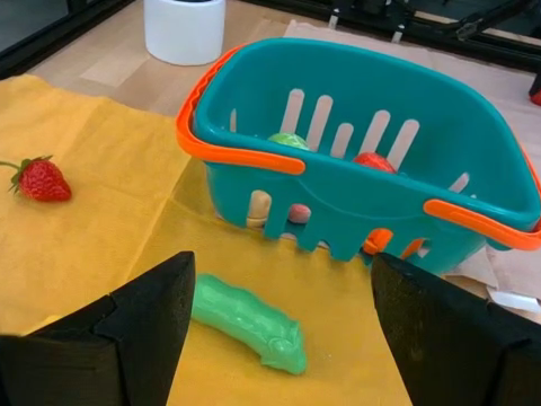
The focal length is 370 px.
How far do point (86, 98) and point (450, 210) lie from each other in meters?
0.34

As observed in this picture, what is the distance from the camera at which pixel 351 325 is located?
0.792ft

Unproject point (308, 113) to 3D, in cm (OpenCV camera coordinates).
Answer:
(3.4, -8.3, 34.1)

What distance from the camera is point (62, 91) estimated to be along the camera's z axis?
35.8cm

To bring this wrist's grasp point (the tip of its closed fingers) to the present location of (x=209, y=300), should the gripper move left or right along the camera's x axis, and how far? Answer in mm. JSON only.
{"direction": "left", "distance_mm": 39}

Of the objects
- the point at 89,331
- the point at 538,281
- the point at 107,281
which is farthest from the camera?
the point at 538,281

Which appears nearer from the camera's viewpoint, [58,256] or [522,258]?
[58,256]

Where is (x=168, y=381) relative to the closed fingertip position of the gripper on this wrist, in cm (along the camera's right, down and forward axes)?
(-2.7, 2.2, -2.6)

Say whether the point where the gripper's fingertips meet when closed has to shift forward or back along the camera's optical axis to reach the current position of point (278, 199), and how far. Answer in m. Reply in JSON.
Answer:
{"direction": "forward", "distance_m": 0.118}

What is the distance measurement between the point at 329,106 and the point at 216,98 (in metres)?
0.13

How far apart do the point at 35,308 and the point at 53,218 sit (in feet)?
0.24

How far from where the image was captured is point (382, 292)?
9.5cm

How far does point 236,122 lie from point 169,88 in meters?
0.14

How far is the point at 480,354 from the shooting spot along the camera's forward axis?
62 millimetres

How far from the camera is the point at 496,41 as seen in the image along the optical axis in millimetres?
623

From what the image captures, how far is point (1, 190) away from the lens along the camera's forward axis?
0.876 ft

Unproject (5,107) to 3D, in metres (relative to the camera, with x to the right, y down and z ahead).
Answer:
(-0.251, -0.090, 0.326)

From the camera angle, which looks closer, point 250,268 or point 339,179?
point 339,179

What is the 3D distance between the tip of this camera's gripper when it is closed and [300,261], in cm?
15.9

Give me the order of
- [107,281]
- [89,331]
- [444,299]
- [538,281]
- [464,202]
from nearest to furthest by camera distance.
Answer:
[89,331] < [444,299] < [464,202] < [107,281] < [538,281]

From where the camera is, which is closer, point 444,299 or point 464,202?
point 444,299

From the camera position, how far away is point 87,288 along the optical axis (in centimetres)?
22.6

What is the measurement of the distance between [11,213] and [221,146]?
0.578 ft

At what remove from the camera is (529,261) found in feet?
1.07

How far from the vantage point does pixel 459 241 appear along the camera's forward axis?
220 mm

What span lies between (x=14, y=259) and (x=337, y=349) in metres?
0.22

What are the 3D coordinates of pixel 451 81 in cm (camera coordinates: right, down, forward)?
(14.3, -9.6, 29.9)
